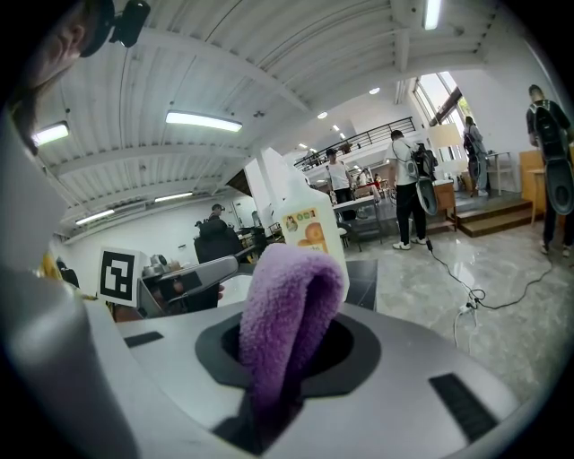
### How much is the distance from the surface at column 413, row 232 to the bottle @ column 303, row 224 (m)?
2.62 meters

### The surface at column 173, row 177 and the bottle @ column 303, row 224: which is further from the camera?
the surface at column 173, row 177

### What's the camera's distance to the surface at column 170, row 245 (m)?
3.93 meters

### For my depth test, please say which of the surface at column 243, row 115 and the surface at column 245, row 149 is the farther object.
the surface at column 245, row 149

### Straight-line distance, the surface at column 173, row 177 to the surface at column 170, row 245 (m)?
2.40 meters

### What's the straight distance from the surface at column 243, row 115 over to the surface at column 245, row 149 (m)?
1.30 meters

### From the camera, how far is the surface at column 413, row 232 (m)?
1.85 meters

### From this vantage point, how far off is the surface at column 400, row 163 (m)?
1.34 meters

